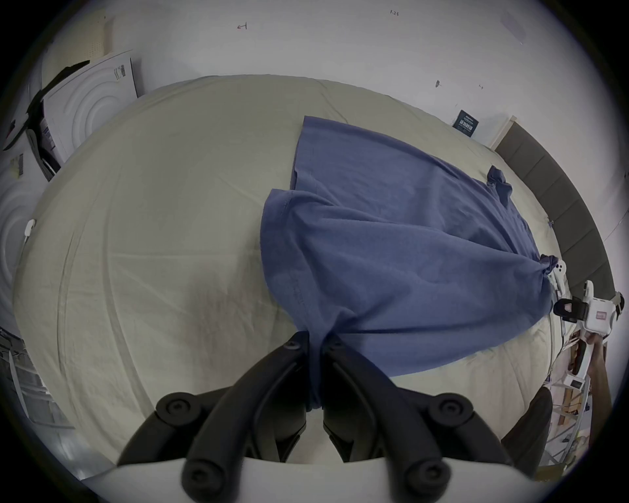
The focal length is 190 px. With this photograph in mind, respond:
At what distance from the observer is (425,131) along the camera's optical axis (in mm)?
393

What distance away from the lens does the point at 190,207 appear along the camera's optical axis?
150 millimetres

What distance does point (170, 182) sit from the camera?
16.1 centimetres

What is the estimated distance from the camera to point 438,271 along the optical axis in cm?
17.7

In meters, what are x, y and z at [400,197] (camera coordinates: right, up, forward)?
(0.109, 0.070, 0.215)

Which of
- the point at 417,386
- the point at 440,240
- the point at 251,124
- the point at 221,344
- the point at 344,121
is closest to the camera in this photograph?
the point at 221,344

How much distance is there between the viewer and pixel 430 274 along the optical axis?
175 mm

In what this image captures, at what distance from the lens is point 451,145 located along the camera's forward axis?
0.398m

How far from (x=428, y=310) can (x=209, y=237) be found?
0.214 meters

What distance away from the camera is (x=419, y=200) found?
0.718 feet

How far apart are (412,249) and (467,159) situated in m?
0.491

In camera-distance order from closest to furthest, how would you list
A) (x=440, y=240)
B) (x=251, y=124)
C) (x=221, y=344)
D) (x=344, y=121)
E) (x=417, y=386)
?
(x=221, y=344)
(x=417, y=386)
(x=440, y=240)
(x=251, y=124)
(x=344, y=121)

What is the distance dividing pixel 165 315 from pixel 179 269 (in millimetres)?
38

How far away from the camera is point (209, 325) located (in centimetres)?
10.9

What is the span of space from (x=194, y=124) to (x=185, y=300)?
0.304 metres

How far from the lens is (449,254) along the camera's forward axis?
7.13 inches

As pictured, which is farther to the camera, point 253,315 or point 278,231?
point 278,231

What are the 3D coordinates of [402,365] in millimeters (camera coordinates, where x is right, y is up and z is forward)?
(79, -102, 134)

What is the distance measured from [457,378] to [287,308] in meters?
0.210

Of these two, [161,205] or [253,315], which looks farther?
[161,205]

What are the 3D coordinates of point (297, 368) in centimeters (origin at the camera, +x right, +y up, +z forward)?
(-0.8, -5.3, 7.3)

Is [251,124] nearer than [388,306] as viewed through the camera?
No

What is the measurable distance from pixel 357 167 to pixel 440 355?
243mm
